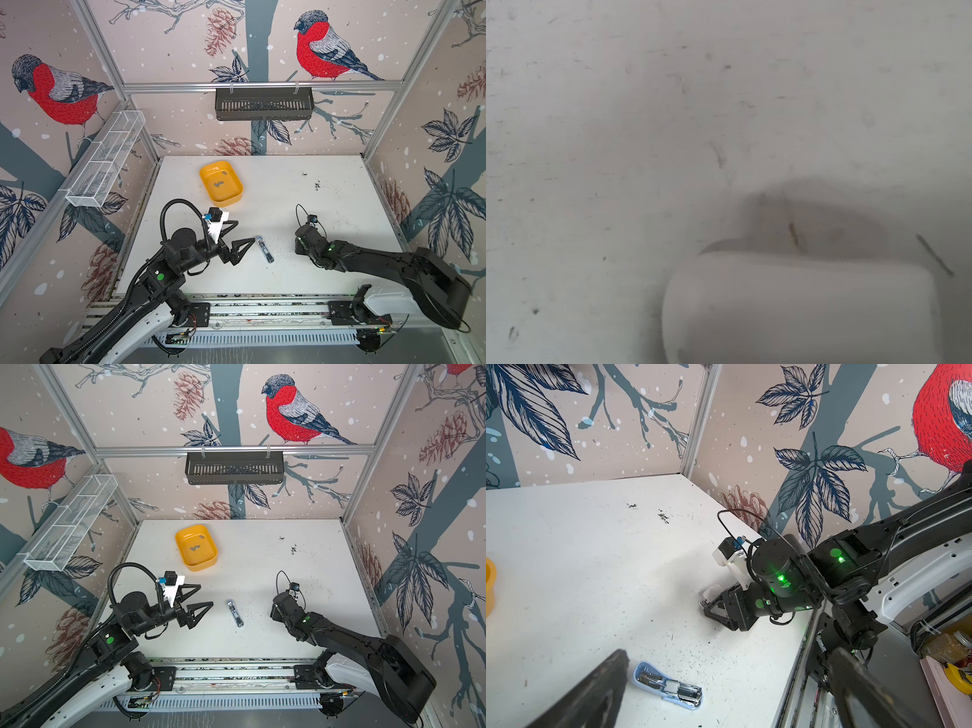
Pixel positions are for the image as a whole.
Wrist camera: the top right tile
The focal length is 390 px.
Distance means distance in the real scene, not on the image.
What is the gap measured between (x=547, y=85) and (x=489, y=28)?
33 mm

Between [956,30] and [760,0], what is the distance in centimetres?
5.8

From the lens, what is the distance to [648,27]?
0.13 m

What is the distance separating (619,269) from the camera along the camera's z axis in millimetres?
118

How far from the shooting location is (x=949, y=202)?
114 millimetres

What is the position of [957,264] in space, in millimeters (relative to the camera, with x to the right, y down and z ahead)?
(60, 20, 111)

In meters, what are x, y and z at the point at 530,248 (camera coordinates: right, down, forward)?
(-0.064, 0.020, 0.121)

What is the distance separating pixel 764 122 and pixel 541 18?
8.6 centimetres

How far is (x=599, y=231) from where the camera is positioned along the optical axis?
0.12 meters

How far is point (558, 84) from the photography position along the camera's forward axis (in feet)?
0.42

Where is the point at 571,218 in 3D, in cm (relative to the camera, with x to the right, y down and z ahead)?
(-5.0, 1.1, 12.1)

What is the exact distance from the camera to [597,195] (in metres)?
0.12

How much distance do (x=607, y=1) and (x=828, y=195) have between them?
0.10 meters

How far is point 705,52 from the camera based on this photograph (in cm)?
12.6

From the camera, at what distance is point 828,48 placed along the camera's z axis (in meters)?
0.12

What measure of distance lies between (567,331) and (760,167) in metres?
0.07

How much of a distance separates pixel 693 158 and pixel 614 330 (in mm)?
54

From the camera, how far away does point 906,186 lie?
11.5cm
